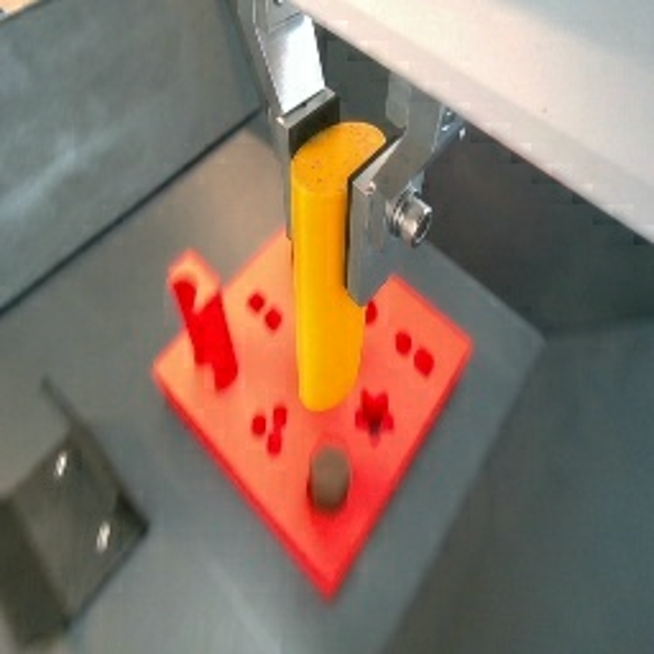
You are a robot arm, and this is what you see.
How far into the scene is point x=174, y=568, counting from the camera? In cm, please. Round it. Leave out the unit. 36
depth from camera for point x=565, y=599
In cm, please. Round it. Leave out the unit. 28
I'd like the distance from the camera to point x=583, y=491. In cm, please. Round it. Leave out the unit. 32
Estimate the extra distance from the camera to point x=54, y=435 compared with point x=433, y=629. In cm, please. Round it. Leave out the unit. 9
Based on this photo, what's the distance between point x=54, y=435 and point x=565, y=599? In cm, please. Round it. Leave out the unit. 47
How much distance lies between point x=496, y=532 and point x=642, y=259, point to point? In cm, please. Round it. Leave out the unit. 24
